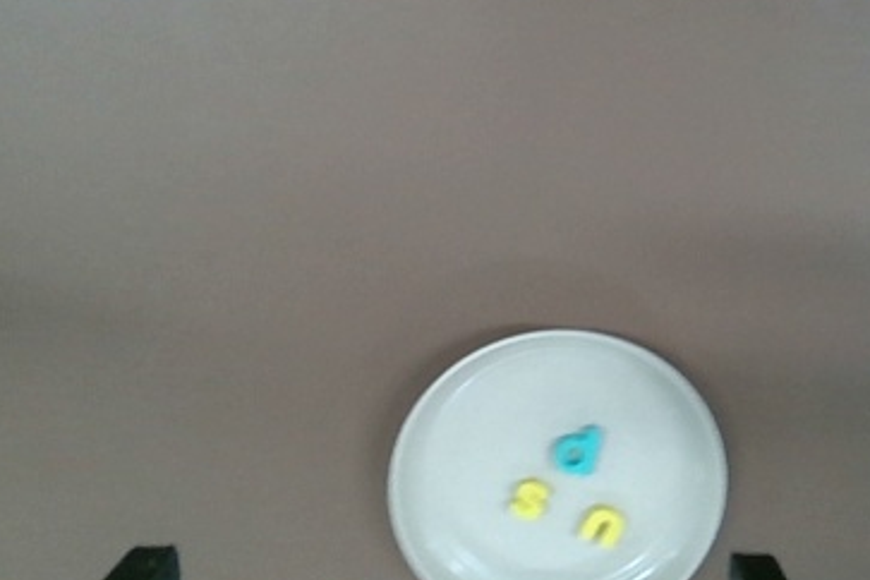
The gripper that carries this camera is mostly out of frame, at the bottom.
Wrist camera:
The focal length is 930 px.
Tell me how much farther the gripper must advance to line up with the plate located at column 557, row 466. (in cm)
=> Estimated 38.8 cm.
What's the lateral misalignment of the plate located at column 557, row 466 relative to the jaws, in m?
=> That's 0.035 m to the right.
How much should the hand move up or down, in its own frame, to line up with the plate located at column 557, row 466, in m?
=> It's 0.126 m down.
